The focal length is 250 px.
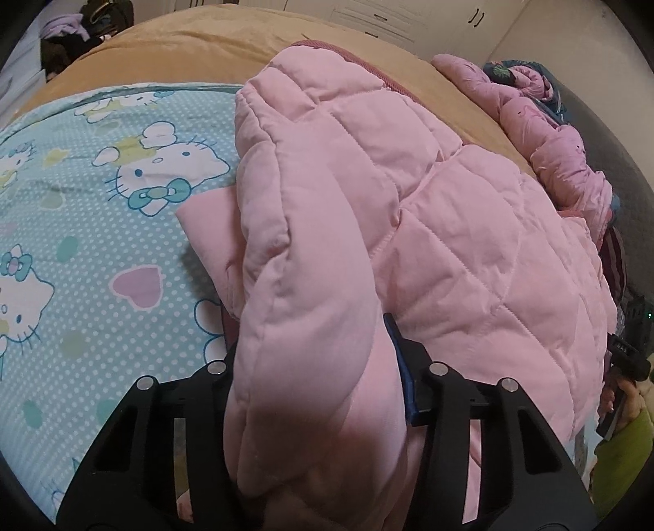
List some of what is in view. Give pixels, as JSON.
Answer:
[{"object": "cartoon-cat sheet", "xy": [81, 245]}]

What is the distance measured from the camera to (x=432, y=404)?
0.061m

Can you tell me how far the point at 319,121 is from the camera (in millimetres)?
106

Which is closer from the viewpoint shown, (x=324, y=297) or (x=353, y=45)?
(x=324, y=297)

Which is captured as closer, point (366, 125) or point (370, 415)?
point (370, 415)

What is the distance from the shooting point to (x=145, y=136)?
0.548 feet

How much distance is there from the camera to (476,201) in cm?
11.6

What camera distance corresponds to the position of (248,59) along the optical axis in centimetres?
30.3

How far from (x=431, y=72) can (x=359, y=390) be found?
4.500 ft

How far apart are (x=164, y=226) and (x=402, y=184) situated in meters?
0.150

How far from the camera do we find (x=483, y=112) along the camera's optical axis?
34.73 inches

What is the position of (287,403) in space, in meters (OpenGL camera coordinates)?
(-0.010, -0.035, -0.054)

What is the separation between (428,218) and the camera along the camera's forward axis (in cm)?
12.2

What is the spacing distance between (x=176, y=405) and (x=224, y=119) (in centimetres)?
24.1

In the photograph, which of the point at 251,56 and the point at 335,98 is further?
the point at 251,56

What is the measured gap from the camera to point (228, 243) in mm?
102

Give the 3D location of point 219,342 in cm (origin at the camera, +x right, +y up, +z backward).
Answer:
(-6.0, -4.6, -12.8)
